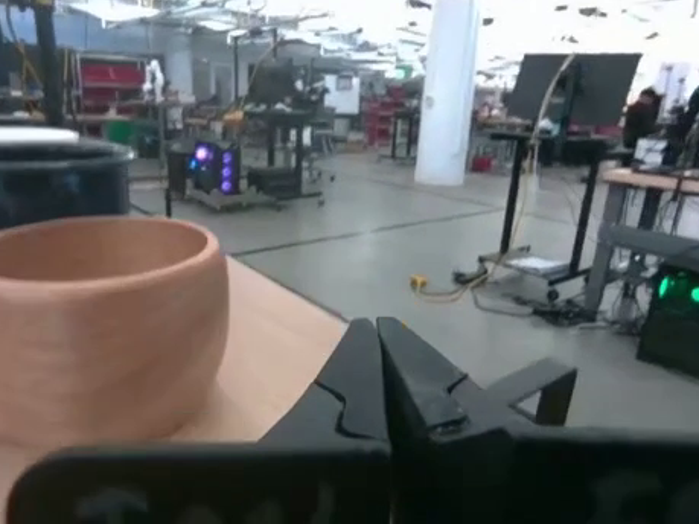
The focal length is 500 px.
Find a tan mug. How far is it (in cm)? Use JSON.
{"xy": [64, 311], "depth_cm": 14.4}
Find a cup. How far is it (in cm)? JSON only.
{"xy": [6, 175], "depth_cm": 20.0}
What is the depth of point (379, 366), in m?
0.084
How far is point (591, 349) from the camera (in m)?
2.441
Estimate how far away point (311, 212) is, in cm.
470.8
